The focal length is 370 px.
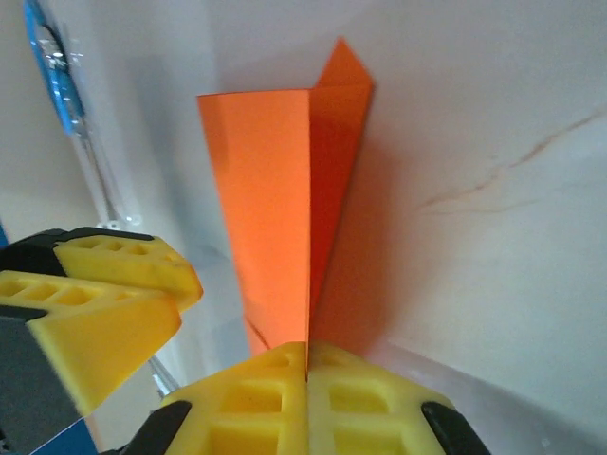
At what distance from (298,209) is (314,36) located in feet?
0.15

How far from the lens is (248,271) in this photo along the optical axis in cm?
15.3

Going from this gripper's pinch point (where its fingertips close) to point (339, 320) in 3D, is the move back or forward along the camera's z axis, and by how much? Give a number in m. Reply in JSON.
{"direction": "forward", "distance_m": 0.025}

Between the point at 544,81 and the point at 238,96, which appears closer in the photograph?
the point at 544,81

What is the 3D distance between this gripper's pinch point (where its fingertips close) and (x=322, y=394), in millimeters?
28

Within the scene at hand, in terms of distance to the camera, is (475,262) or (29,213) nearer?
(475,262)

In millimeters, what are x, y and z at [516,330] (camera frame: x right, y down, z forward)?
(41, 20, 71)

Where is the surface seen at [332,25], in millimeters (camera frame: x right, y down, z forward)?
(7, -45, 83)

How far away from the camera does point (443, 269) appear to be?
80 millimetres

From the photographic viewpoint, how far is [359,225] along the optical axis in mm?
97

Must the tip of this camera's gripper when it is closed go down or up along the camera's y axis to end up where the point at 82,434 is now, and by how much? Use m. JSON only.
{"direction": "down", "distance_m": 0.315}

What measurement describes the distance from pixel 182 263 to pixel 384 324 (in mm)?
85

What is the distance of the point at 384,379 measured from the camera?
0.07 meters

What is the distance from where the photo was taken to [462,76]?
0.209 feet

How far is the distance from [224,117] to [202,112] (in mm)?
19

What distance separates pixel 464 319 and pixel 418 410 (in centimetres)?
2.7

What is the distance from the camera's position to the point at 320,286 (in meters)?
0.12

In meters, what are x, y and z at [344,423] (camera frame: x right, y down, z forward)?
(0.007, 0.031, 0.059)

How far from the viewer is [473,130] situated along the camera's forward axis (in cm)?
6.5

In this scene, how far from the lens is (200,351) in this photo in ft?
1.00

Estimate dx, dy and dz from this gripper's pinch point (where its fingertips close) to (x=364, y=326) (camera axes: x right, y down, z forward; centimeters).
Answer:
(1.7, -0.4, 1.6)

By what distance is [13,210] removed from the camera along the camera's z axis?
22.00 inches

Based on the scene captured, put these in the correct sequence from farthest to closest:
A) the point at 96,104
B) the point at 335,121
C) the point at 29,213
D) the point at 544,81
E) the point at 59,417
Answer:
the point at 29,213 → the point at 96,104 → the point at 59,417 → the point at 335,121 → the point at 544,81

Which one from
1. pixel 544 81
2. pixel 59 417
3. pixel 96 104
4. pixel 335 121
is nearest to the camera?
pixel 544 81

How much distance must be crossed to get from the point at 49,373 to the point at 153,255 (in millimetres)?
58

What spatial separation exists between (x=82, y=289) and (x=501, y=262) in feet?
0.41
